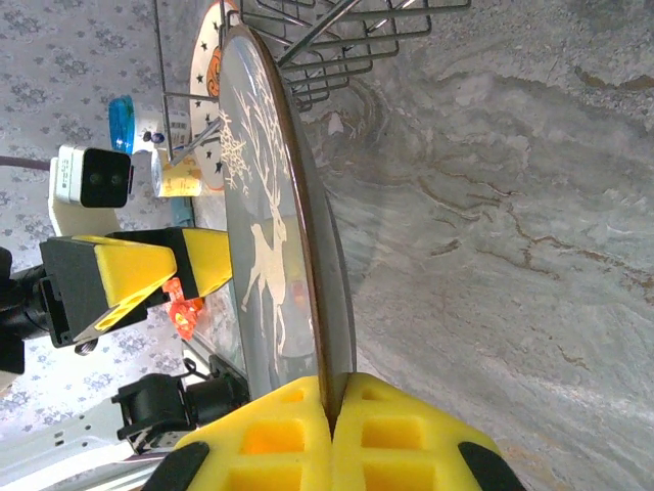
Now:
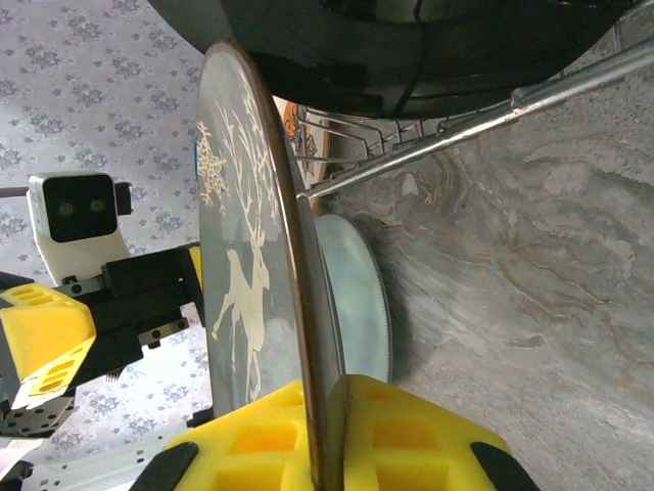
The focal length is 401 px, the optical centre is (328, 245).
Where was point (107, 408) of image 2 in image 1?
[16, 404]
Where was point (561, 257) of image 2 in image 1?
[472, 162]
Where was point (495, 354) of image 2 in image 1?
[418, 267]
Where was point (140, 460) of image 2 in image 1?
[59, 443]
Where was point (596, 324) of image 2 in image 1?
[502, 216]
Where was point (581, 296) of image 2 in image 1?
[490, 193]
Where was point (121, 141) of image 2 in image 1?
[19, 106]
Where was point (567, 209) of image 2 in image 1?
[475, 117]
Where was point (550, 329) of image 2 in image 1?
[465, 231]
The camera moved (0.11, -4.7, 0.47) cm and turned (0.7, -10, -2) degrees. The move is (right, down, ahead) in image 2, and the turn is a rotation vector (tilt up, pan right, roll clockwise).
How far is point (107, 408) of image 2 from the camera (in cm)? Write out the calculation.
Match in image 1: (16, 404)
Lens distortion: small
With the camera's turn undone = (16, 404) rotated by (-0.7, 10, 2) degrees = (110, 383)
Disparity in y = 383 − 408 = -25 px
Pixels from centre = 383 − 245 = 138 px
Depth = (focal length × move down − pixels from centre × move ahead) / disparity = (401 × (-4.7) − 138 × 0.47) / (-25) = (-1884.7 − 64.86) / (-25) = -1949.56 / (-25) = 78.0 cm
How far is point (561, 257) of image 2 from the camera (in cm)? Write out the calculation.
Match in image 1: (472, 162)
Lens distortion: small
With the camera's turn undone = (472, 162) rotated by (-0.7, 10, 2) degrees = (560, 167)
Disparity in y = 167 − 257 = -90 px
Pixels from centre = 167 − 245 = -78 px
Depth = (focal length × move down − pixels from centre × move ahead) / disparity = (401 × (-4.7) − (-78) × 0.47) / (-90) = (-1884.7 − (-36.66)) / (-90) = -1848.04 / (-90) = 20.5 cm
